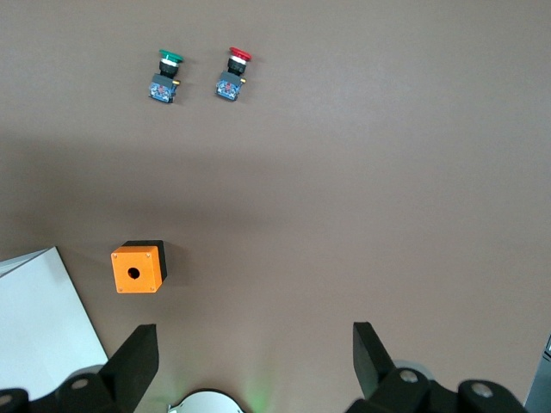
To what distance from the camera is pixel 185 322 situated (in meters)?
0.69

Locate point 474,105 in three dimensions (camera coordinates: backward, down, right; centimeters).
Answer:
(-57.2, -17.8, 34.2)

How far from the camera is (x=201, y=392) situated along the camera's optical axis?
71.5 centimetres

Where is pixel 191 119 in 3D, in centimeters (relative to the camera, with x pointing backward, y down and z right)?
(-58.2, -15.5, -15.1)

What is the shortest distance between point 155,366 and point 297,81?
0.51 metres

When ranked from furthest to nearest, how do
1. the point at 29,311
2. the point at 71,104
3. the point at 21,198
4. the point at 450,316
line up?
the point at 450,316, the point at 21,198, the point at 71,104, the point at 29,311

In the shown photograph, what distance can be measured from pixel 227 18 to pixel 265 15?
0.06 metres

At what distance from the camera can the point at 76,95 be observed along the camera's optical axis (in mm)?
572

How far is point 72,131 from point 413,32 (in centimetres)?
61.0

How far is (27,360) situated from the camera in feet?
1.68

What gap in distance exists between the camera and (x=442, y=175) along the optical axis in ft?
1.98

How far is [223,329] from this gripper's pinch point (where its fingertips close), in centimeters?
56.8

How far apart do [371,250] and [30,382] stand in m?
0.61

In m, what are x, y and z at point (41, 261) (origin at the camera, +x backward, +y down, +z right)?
(-0.590, 0.097, -0.422)

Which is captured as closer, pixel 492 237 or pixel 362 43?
pixel 362 43

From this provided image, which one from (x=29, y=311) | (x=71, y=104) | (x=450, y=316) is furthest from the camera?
(x=450, y=316)

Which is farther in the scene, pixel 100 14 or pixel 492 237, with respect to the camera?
pixel 492 237

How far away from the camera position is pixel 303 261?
648 millimetres

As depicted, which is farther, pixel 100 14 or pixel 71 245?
pixel 71 245

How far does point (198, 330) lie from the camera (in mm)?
691

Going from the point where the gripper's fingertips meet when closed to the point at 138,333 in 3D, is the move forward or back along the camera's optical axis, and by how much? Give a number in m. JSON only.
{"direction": "back", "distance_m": 0.024}

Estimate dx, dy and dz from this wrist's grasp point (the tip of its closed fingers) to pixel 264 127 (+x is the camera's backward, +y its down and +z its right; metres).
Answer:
(-0.421, -0.200, -0.012)

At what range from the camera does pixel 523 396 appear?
0.72 metres

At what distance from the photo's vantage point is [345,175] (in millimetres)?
605

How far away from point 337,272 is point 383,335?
0.18 metres

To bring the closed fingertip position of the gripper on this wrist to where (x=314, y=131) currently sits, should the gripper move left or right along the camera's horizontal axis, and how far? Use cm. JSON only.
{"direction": "right", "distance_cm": 7.6}

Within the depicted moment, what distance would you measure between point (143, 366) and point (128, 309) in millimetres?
616
